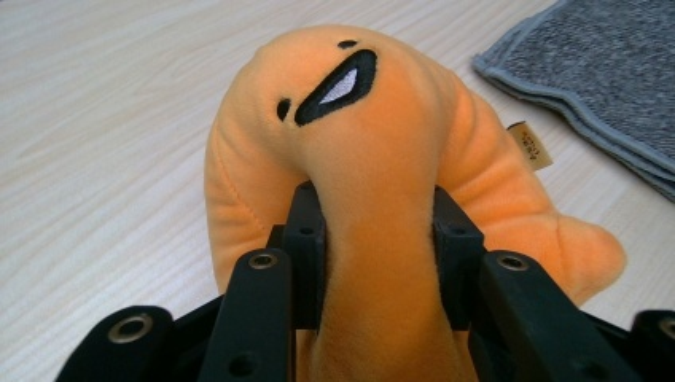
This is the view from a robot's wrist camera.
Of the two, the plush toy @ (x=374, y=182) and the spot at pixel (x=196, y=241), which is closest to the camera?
the plush toy @ (x=374, y=182)
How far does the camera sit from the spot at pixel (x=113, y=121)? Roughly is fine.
22 centimeters
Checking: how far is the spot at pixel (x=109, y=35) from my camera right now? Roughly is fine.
26 centimeters
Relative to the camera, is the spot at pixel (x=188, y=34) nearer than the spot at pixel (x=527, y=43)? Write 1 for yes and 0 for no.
0
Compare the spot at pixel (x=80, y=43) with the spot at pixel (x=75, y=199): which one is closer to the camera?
the spot at pixel (x=75, y=199)
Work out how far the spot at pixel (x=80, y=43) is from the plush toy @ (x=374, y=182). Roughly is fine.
28 centimeters
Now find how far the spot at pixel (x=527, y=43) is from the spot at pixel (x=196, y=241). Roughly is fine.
22 centimeters
